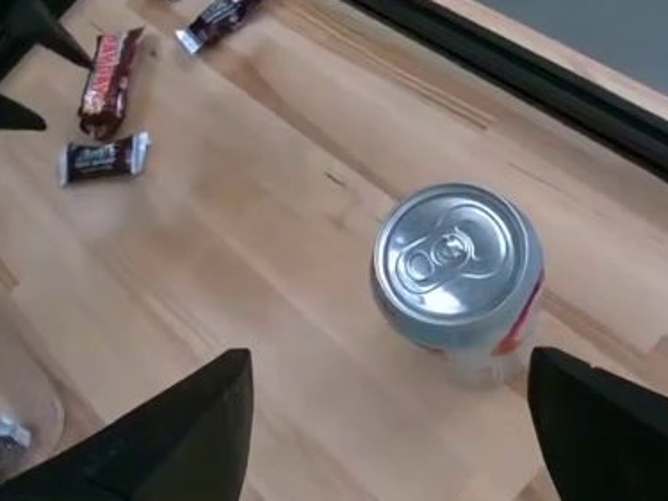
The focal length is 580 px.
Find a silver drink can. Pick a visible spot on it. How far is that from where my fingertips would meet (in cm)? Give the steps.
Where the fingertips would meet: at (400, 370), depth ≈ 10.9 cm
Silver drink can: at (456, 282), depth ≈ 20.0 cm
Forward = object depth - fingertip depth = 20.0 - 10.9 = 9.1 cm
Right of the fingertips ≈ 2.8 cm
Down from the fingertips ≈ -1.5 cm
Straight-line distance = √(forward² + right² + down²) = √(9.1² + 2.8² + (-1.5)²) = 9.6 cm
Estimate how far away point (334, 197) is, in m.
0.367
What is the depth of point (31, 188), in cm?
44.4
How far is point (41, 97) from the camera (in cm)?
47.2
